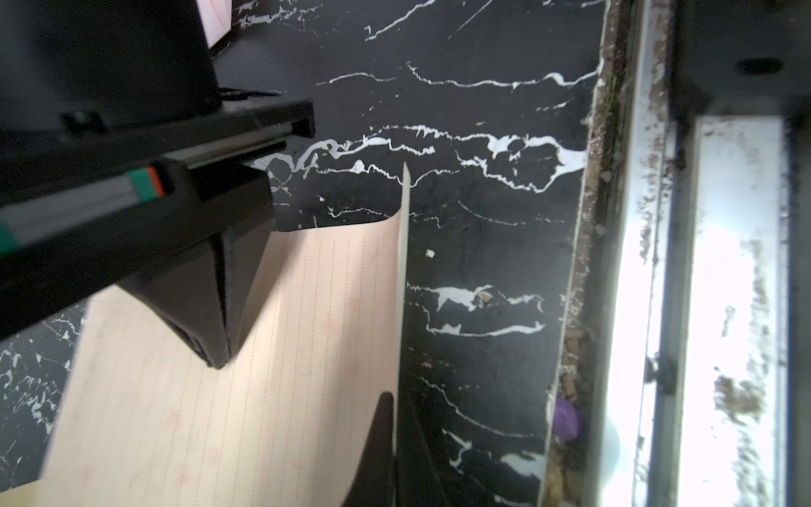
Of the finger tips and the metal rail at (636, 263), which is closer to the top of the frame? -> The metal rail at (636, 263) is nearer the top of the frame than the finger tips.
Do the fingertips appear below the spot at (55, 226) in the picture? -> Yes.
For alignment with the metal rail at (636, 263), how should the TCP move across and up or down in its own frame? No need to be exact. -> You'd move 8 centimetres to the right and 4 centimetres up.
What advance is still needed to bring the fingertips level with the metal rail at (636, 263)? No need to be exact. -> Looks like 2 centimetres.
